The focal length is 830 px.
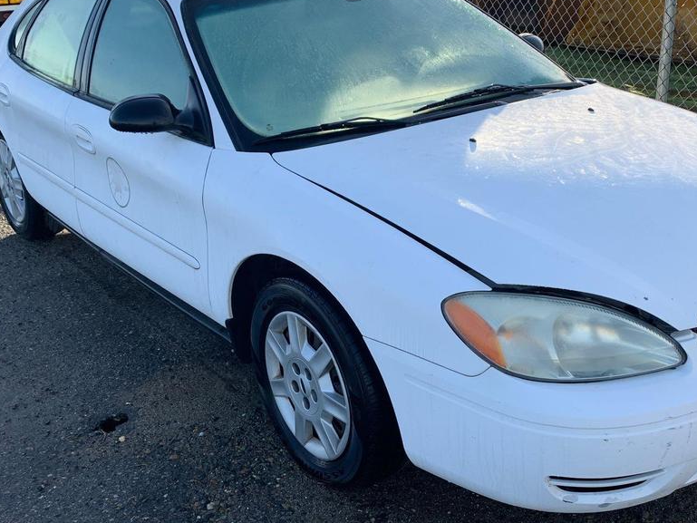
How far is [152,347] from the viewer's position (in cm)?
395

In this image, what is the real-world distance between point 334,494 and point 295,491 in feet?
0.45

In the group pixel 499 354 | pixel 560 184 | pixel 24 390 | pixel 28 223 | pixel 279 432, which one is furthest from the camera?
pixel 28 223

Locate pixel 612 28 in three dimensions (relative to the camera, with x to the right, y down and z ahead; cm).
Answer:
(365, -323, 1119)

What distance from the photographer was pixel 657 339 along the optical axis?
6.94ft

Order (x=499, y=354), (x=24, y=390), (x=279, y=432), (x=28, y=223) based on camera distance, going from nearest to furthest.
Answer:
(x=499, y=354) → (x=279, y=432) → (x=24, y=390) → (x=28, y=223)

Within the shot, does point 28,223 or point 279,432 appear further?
point 28,223

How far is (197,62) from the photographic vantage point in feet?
10.3

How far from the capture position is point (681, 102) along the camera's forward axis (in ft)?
26.8

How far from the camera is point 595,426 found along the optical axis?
2038 millimetres

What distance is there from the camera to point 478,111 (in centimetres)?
316

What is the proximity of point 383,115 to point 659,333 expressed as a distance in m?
1.38

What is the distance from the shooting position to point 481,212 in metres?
2.38

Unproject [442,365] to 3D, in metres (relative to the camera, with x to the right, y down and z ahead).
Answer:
(0.25, 0.28, 2.20)

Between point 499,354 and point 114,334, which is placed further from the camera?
point 114,334

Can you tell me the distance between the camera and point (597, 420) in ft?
6.68

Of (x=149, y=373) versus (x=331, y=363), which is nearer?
(x=331, y=363)

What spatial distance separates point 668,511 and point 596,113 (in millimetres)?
1489

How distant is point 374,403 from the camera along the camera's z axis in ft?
8.15

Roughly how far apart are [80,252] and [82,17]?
1.60m

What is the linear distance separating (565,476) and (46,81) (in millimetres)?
3308

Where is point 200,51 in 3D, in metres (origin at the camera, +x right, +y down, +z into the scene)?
(-0.56, -0.79, 3.16)

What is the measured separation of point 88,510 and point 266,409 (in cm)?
69
